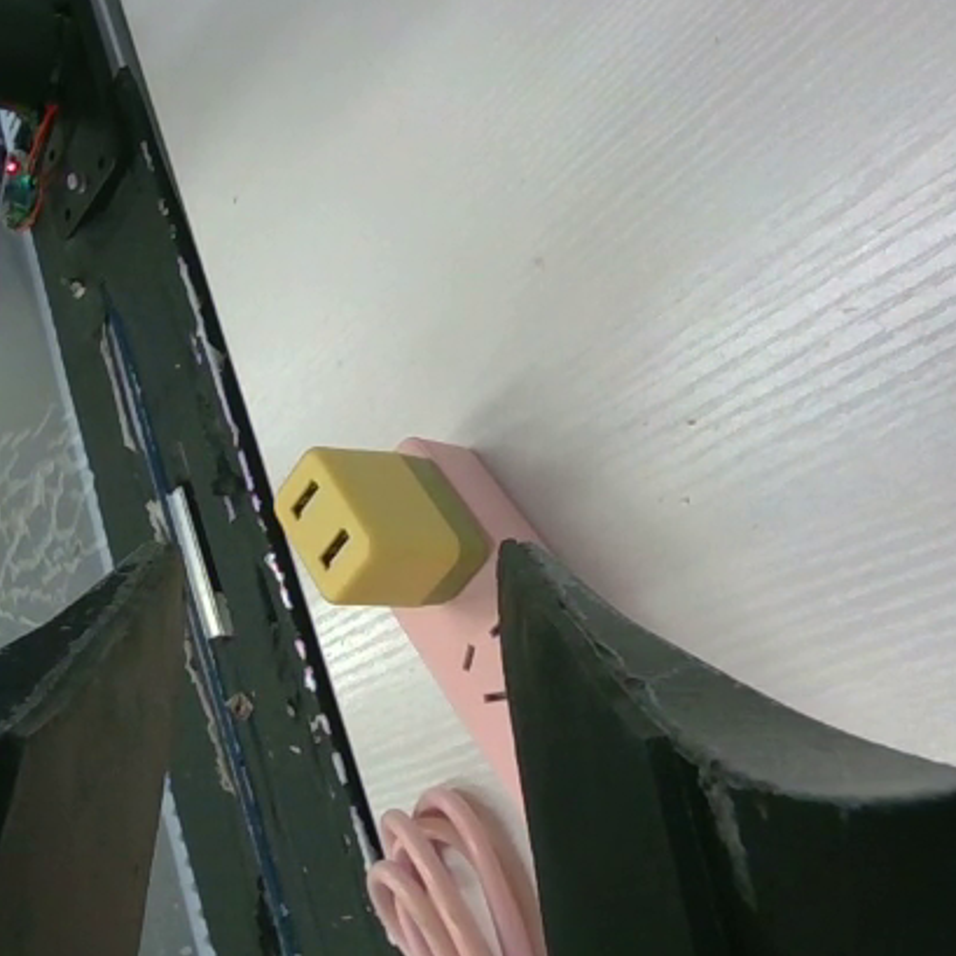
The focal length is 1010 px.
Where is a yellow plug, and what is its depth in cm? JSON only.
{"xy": [384, 534], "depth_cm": 25.7}
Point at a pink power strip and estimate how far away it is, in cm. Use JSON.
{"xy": [452, 629], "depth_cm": 28.7}
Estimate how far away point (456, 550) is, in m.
0.272
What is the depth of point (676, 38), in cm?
27.1
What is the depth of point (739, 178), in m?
0.258
